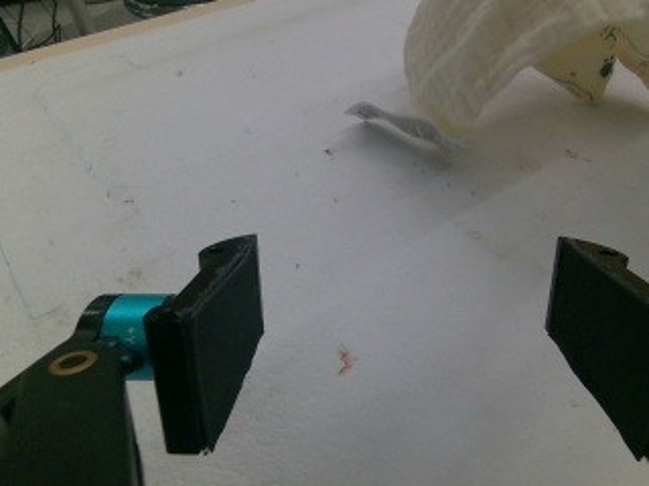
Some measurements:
- What's the depth to pixel x=291, y=25? In m, please.
- 0.397 m
- is pixel x=254, y=231 nearer to camera compared to pixel x=90, y=318
- no
- Quick check: how far is pixel x=90, y=318 from the lifted cloth at x=499, y=61? In m, please.
- 0.200 m
